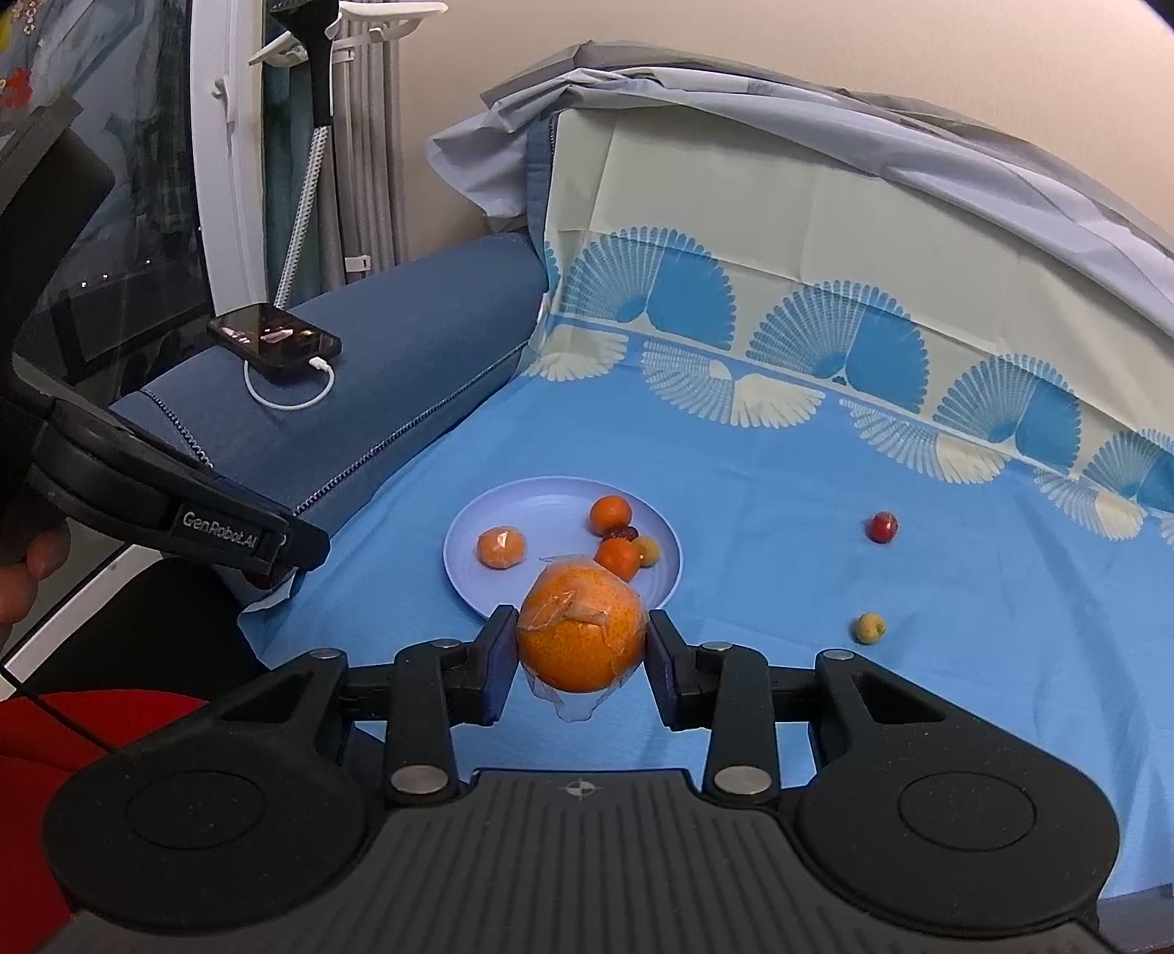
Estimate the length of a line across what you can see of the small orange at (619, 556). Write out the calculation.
Actual span ≈ 3.7 cm
Edge pixels: (601, 543), (638, 569)
Span in the image = √((638 - 601)² + (569 - 543)²) = 45 px
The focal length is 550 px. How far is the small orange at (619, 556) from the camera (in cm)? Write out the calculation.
Depth = focal length × actual span / span in the image = 550 × 3.7 / 45 = 45.2 cm
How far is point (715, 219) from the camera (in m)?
0.694
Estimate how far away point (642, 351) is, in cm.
79.3
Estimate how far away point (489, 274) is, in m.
0.703
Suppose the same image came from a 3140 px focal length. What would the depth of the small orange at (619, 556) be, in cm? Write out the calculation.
Depth = focal length × actual span / span in the image = 3140 × 3.7 / 45 = 258.2 cm
